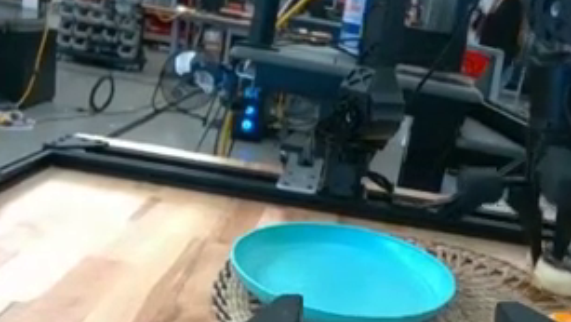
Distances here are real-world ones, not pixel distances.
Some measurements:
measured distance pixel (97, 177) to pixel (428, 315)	0.37 m
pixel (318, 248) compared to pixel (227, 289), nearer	pixel (227, 289)
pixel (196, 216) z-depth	0.56 m
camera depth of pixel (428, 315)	0.42 m
